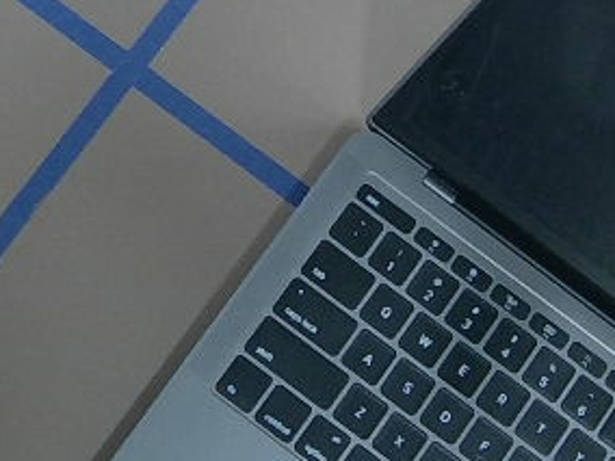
How far does pixel (561, 53) lie from the point of view of this shot, in cm? A rough figure will do.
Answer:
Approx. 32 cm
Give the depth of pixel (11, 7) relative to the camera. [cm] A rough figure will do.
Answer:
Approx. 40 cm
what depth is pixel (531, 340) at
[cm] A rough figure will do.
Answer:
Approx. 41 cm
Camera distance of pixel (282, 453), in cm? A rough figure will do.
Answer:
Approx. 40 cm
Depth of pixel (16, 228) from the viewer, in cm? A rough figure will do.
Answer:
Approx. 40 cm
what depth is pixel (312, 120) at
[cm] A rough figure will do.
Answer:
Approx. 41 cm
Camera distance of pixel (72, 330), in cm? A rough figure will do.
Answer:
Approx. 40 cm
What's the straight distance from pixel (282, 453) over to pixel (11, 7), in cm? A rough figure will do.
Answer:
Approx. 21 cm
